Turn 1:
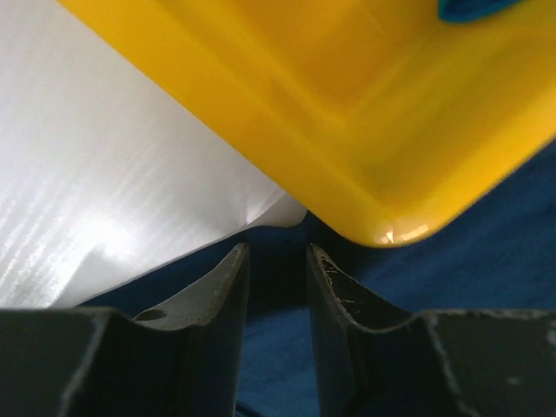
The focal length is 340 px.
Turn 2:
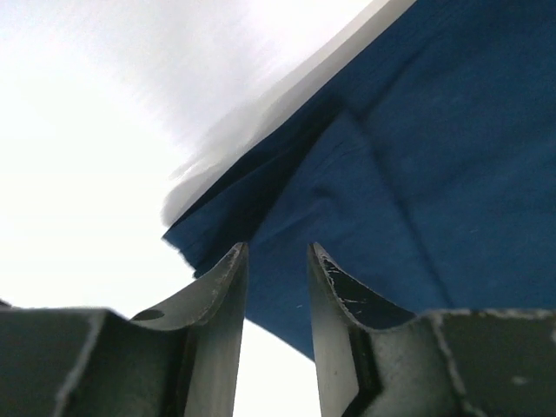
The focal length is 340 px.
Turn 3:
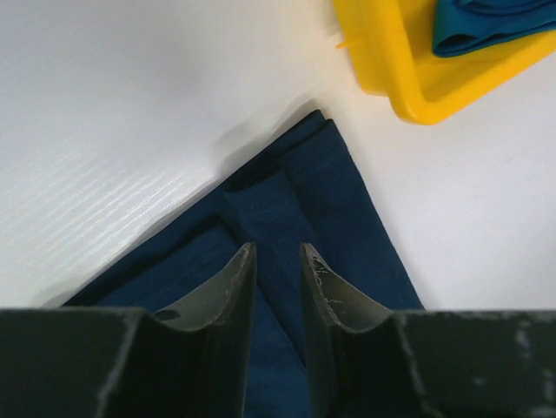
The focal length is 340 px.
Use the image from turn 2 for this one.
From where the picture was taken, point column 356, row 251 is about 21.2 centimeters away.
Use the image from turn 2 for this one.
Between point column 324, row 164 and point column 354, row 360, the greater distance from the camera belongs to point column 324, row 164.
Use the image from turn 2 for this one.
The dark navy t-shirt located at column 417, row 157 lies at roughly 19.0 centimeters from the camera.
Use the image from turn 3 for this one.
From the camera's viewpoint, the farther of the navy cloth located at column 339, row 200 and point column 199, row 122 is the navy cloth located at column 339, row 200.
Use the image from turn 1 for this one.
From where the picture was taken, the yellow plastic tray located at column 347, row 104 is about 12.0 centimeters away.
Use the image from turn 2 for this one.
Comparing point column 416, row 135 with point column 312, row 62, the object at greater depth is point column 416, row 135.
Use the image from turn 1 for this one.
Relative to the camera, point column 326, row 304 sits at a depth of 9.5 centimeters.
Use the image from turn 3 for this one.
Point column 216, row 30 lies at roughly 18.2 centimeters from the camera.
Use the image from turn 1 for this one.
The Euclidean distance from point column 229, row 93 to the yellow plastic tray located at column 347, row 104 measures 6.3 centimeters.
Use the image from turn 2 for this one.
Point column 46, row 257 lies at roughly 19.0 centimeters from the camera.
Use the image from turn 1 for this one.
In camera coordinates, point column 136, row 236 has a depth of 14.5 centimeters.
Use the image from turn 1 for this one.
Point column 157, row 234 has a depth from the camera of 14.5 centimeters.
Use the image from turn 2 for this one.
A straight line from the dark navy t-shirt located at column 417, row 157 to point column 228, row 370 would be 15.2 centimeters long.
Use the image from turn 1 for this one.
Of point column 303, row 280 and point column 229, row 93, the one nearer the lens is point column 229, row 93.
